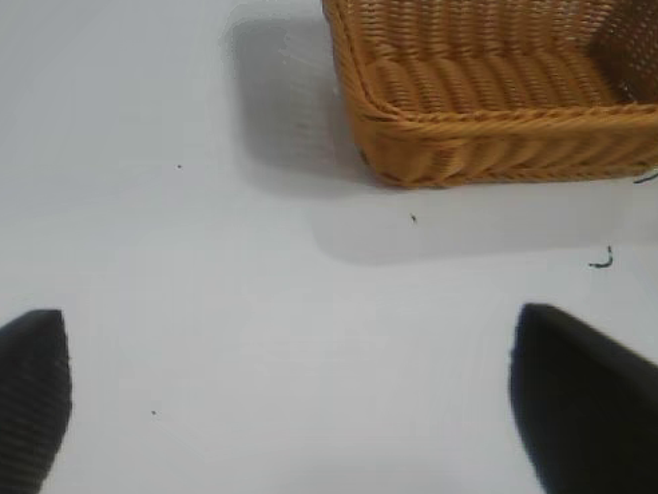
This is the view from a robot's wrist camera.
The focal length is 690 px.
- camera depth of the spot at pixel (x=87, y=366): 38.1 centimetres
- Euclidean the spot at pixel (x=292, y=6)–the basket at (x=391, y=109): 24.8 centimetres
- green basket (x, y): green basket not visible
